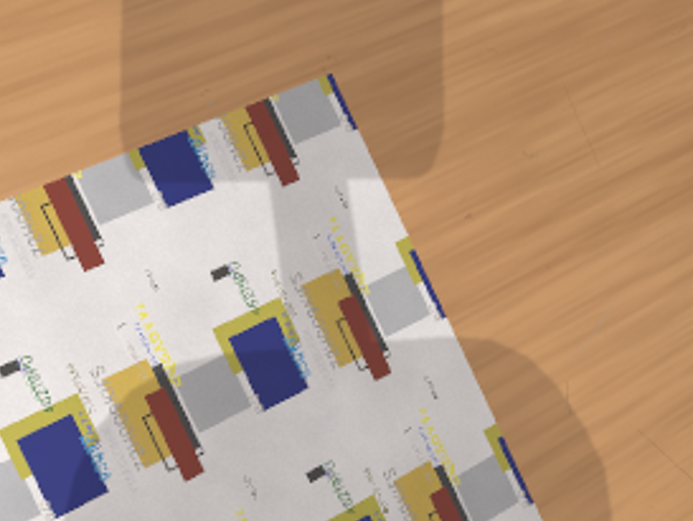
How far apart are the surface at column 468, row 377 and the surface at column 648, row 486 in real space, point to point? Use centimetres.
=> about 7.5 cm
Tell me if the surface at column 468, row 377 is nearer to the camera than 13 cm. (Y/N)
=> N
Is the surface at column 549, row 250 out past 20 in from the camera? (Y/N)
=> N
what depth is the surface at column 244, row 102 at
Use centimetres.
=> about 27.3 cm
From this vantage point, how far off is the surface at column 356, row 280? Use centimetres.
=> about 27.6 cm
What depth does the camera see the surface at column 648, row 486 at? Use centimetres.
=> about 30.1 cm
